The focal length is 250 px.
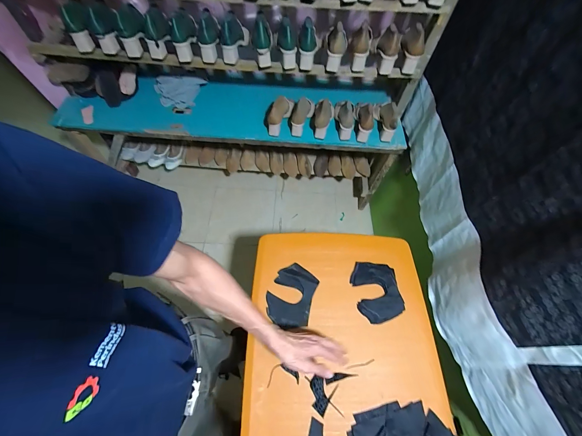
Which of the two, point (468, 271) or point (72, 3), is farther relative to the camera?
point (72, 3)

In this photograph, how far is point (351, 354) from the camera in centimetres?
64.9

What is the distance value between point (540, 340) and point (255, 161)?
1.36 m

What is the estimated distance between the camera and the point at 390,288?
28.28 inches

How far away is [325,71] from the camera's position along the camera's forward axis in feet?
3.31

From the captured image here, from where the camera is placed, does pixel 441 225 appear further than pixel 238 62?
No

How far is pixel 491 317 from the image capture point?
0.60 metres

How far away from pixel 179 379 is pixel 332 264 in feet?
1.62

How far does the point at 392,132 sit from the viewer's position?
1.11 metres

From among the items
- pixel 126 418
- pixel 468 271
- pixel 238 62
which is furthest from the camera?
pixel 238 62

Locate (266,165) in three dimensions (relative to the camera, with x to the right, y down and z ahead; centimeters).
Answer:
(-14.5, -31.2, 151.4)

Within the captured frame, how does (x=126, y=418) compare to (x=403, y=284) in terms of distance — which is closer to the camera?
(x=126, y=418)

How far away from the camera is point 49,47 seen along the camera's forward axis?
0.97 metres

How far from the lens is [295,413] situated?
587 millimetres

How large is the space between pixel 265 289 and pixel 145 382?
0.42 m

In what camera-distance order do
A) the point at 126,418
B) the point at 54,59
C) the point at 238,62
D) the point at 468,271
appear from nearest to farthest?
the point at 126,418, the point at 468,271, the point at 238,62, the point at 54,59

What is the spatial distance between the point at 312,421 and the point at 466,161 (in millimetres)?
822

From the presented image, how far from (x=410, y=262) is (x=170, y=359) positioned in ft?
2.18

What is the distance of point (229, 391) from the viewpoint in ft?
3.94

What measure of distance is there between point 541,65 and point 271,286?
2.657 ft

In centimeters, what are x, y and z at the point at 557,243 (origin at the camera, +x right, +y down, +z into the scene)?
(49.4, 4.6, 46.9)

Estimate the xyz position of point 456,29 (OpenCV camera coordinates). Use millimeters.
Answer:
(586, -667, 898)

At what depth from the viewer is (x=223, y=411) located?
1.16m
